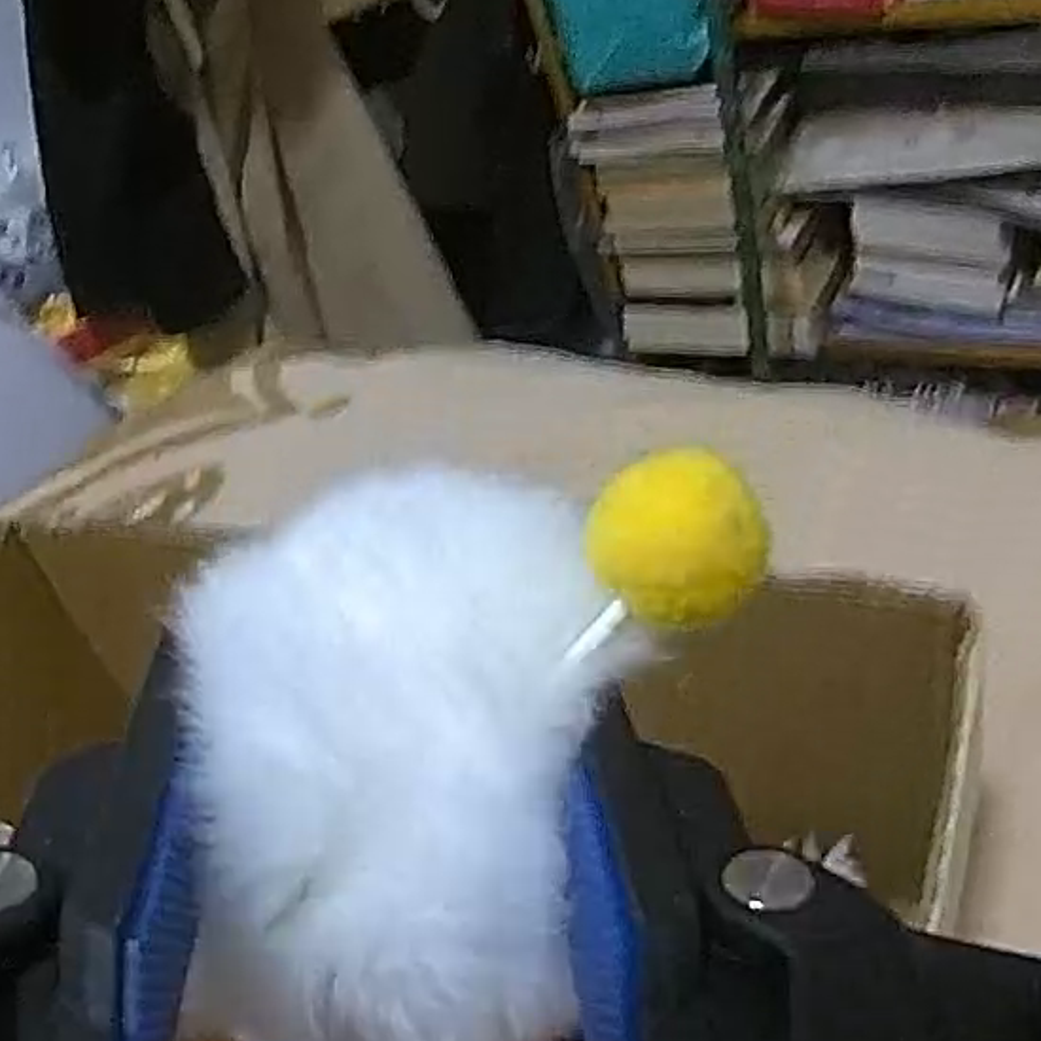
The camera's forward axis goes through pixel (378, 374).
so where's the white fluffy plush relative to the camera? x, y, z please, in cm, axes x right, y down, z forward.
(0.1, 3.5, 9.6)
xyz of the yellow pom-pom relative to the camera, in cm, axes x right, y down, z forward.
(2.6, 1.5, 9.7)
